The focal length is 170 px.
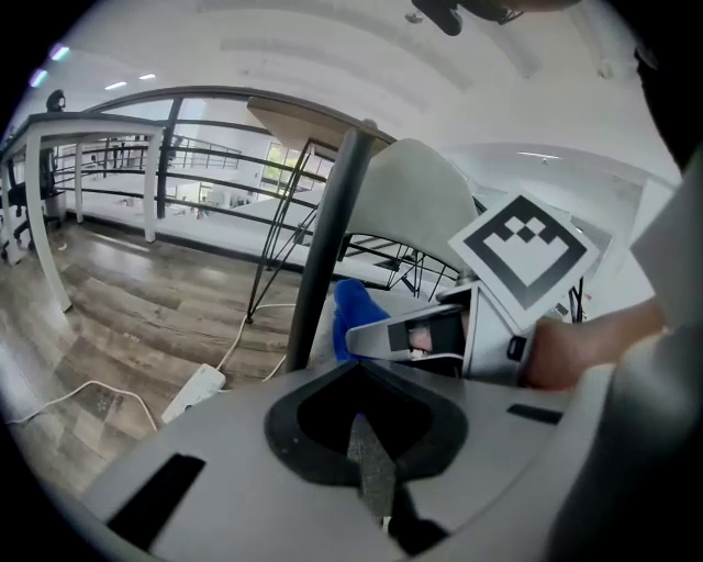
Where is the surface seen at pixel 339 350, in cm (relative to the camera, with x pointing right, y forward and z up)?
(-1.4, 16.1, -7.2)

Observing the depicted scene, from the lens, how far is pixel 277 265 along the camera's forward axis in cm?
99.6

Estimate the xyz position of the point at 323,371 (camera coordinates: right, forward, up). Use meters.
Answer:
(-0.017, 0.087, -0.052)

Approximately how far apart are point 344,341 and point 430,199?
0.39 metres

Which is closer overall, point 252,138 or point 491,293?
point 491,293

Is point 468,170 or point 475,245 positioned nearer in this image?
point 475,245

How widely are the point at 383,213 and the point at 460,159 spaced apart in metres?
4.09

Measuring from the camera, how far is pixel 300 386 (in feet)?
0.22

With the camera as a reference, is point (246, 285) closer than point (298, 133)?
No

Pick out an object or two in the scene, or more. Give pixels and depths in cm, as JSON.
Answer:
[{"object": "cloth", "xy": [355, 307], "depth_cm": 16.7}, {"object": "black chair leg", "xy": [328, 242], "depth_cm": 9.2}]

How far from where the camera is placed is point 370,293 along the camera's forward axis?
316 millimetres

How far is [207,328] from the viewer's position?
496 mm

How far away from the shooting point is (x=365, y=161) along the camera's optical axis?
0.268ft

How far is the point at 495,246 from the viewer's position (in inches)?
2.85

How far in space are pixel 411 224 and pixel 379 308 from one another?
305mm

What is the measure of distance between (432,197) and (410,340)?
0.40 metres

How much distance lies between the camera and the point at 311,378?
7.8cm

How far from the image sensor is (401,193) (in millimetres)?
339
